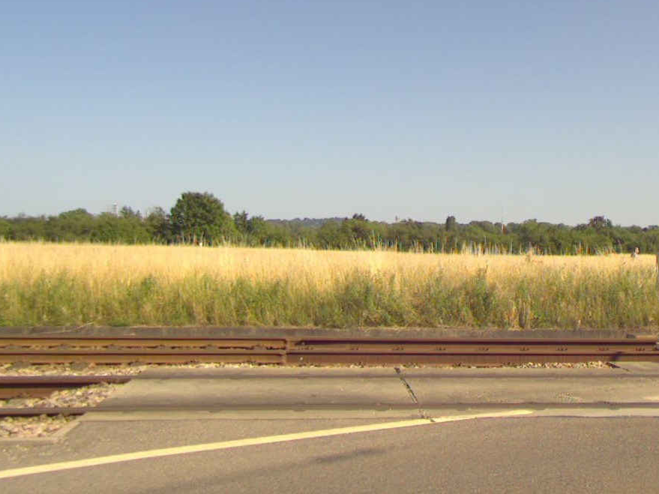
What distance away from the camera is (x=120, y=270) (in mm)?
12513

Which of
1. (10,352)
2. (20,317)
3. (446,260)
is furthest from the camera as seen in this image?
(446,260)

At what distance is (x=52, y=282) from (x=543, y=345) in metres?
7.59

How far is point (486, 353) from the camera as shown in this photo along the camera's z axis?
9.40 m

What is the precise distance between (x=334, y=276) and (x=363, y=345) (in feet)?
10.6

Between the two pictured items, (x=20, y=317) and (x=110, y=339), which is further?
(x=20, y=317)

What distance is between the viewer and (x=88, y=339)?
34.7 ft

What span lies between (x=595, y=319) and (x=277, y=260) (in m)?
5.42

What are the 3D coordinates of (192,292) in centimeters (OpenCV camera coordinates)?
(-214, 70, 1223)

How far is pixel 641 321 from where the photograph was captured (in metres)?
12.0

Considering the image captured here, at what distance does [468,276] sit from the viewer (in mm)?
12394

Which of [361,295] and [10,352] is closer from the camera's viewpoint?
[10,352]

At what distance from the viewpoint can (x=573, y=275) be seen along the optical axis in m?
12.5

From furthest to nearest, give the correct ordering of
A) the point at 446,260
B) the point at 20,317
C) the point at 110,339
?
the point at 446,260 → the point at 20,317 → the point at 110,339

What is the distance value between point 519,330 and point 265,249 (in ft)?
20.9

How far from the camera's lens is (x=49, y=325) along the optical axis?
35.6ft

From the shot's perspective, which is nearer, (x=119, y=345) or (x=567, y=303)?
(x=119, y=345)

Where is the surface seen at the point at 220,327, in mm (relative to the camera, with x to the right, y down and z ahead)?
(-1511, 1099, 10850)

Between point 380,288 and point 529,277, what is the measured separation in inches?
103

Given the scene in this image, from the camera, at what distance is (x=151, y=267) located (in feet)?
41.0

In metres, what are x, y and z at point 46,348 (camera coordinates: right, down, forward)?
(-3.30, 1.15, 9.30)

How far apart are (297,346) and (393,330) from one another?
2.00 m

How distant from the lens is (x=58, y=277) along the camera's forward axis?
488 inches
